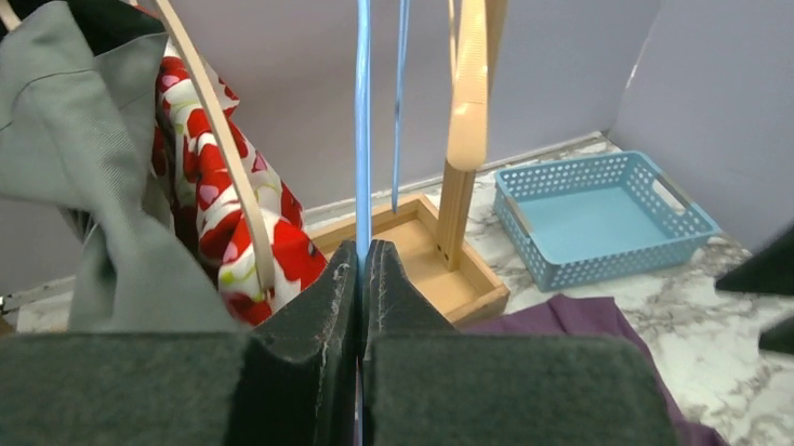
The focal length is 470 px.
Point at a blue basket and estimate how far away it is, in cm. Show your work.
Location: (595, 223)
Edge pixels: (508, 234), (688, 198)
Span in pixels = √((688 − 508)² + (234 − 198)²) = 184 px
Actual span ≈ 30.7 cm
Depth = focal length × actual span ÷ span in pixels = 470 × 30.7 ÷ 184 = 78.4 cm
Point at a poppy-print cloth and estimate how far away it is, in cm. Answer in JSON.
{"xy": [187, 164], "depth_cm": 36.0}
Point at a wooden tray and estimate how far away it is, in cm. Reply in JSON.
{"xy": [465, 291], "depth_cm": 70.4}
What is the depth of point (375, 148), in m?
0.806
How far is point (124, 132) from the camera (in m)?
0.241
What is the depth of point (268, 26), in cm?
58.8
